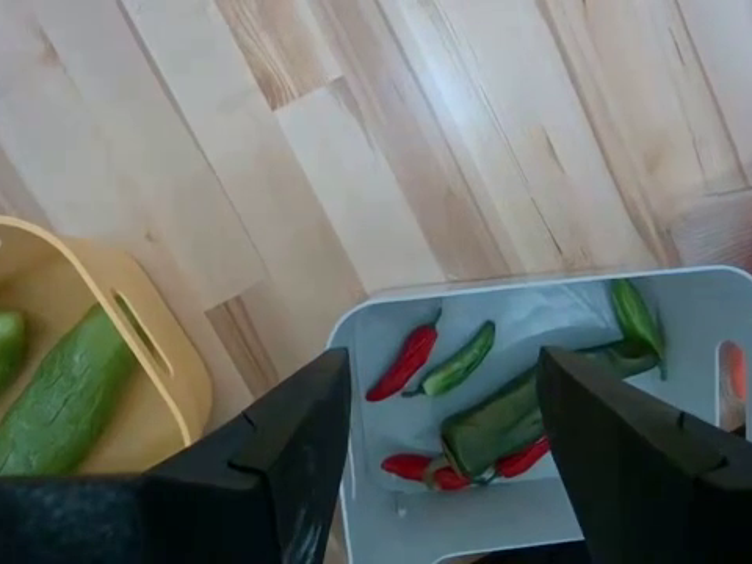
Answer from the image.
camera to the green cucumber at column 49, row 431 distance pls
=> Depth: 257 mm.
What's the image-vertical offset of the small green chilli at column 451, row 373 from the gripper's line in the wrist camera?
=> You need 93 mm down.
The small green chilli at column 451, row 373 — how far ahead of the fingertips along the approach axis?
=> 157 mm or so.
Where does the green cucumber at column 49, row 431 lie vertically with respect to the gripper's line of approach, according to the wrist camera?
=> You need 105 mm down.
need to line the fingers up with the green cucumber at column 49, row 431, which way, left or right?
=> My answer: left.
Which way must you shift to be aligned with the small green chilli at column 451, row 373: left or right?
=> For the small green chilli at column 451, row 373, it's right.
